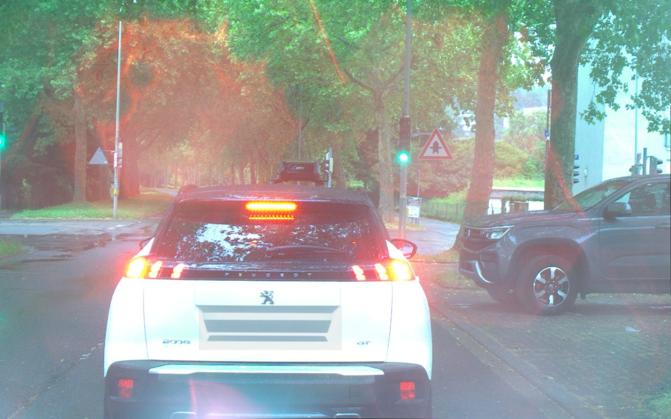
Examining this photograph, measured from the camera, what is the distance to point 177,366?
600cm

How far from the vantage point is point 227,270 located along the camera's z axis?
6021mm

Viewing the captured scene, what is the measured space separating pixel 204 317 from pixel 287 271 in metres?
0.47

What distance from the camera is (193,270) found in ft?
19.8

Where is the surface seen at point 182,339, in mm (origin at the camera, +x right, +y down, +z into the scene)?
(-750, 665, 5979)

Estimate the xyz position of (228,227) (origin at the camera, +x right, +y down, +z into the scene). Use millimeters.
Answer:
(-526, 112, 5993)

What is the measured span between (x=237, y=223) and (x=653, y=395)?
15.1ft

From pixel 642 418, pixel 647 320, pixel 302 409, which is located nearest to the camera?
pixel 302 409

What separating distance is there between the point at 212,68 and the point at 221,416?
6961 cm

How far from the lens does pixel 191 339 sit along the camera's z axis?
19.6 ft

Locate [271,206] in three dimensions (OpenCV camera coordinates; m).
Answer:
(-0.31, 0.01, 6.02)

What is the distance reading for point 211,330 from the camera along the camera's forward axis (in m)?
5.97

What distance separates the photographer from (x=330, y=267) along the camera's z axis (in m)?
5.99

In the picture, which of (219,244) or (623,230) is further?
(623,230)

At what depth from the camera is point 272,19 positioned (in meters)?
47.8

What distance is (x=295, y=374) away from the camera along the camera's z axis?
5.95 metres

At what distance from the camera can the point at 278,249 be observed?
19.6ft

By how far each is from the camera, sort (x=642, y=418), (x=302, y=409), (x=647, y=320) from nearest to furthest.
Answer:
(x=302, y=409) → (x=642, y=418) → (x=647, y=320)

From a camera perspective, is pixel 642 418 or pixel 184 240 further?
pixel 642 418

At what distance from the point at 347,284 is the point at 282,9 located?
39737 mm

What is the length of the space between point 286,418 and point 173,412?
558mm

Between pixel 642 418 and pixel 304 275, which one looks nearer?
pixel 304 275

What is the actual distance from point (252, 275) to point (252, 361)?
42 centimetres
